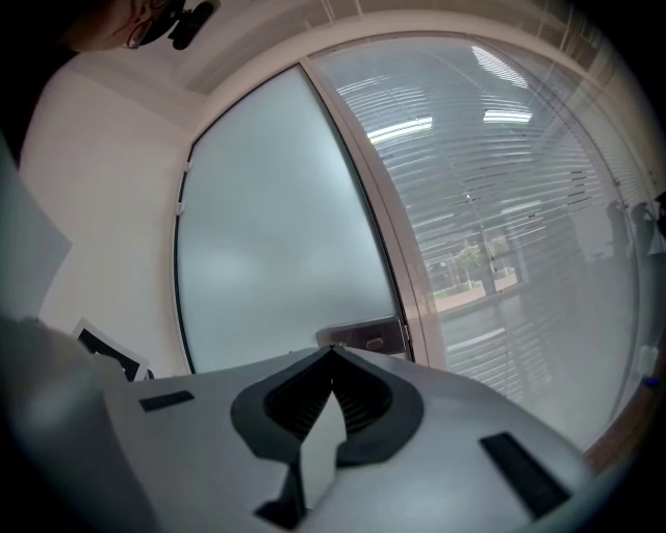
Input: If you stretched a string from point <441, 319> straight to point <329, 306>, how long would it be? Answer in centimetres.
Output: approx. 22.2 centimetres
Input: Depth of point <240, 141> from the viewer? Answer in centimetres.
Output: approx. 50.8 centimetres
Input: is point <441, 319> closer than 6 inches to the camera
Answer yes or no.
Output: no
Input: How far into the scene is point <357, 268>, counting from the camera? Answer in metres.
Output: approx. 0.315 metres
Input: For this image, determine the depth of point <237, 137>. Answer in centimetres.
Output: approx. 52.2 centimetres
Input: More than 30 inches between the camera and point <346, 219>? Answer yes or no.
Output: no
